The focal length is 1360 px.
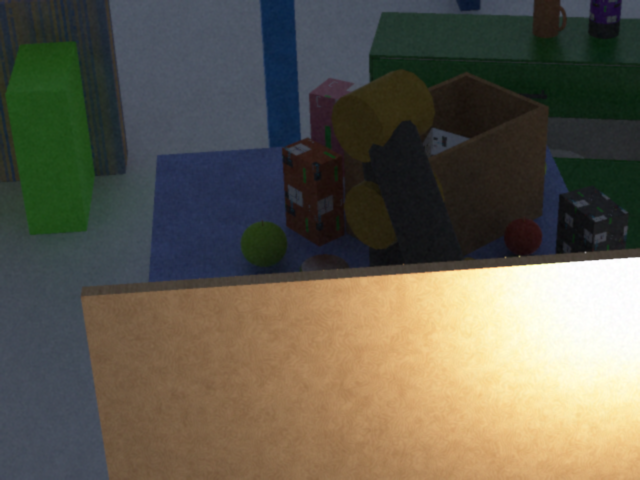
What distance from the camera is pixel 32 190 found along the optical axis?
3.987 meters

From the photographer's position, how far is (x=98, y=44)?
4.128 metres

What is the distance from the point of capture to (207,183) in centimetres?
262.0

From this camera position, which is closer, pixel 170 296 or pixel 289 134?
pixel 170 296

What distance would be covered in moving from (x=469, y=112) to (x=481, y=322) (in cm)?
96.4

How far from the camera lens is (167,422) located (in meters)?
1.653

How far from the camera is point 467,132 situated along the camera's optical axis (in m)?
2.534

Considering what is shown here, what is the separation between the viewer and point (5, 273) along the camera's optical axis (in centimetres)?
389.4

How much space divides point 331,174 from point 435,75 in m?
1.031

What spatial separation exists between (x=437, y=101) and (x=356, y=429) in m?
0.928

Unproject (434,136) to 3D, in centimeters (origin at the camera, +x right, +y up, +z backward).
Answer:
(19.9, 18.0, -235.4)

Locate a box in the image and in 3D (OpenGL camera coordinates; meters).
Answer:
[313, 191], at (-0.011, 0.084, -2.357)

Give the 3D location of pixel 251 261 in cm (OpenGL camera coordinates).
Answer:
(-11.8, -3.7, -233.4)

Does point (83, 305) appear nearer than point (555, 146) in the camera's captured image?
Yes

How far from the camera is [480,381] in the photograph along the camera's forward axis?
1.654 m

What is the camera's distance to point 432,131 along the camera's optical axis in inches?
92.91

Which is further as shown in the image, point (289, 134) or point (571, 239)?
point (289, 134)
